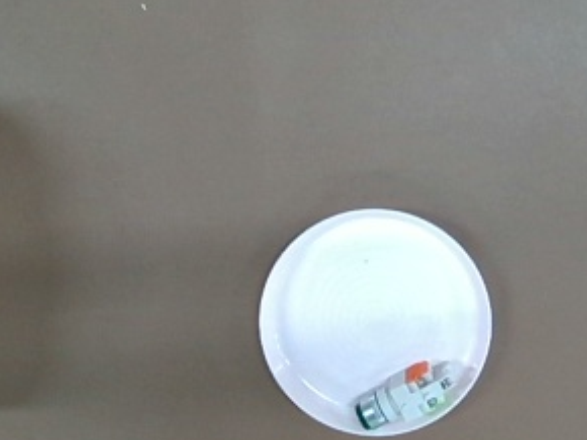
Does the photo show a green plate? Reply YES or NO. NO.
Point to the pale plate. (363, 297)
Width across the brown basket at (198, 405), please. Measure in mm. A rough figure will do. The camera can't see the brown basket from here.
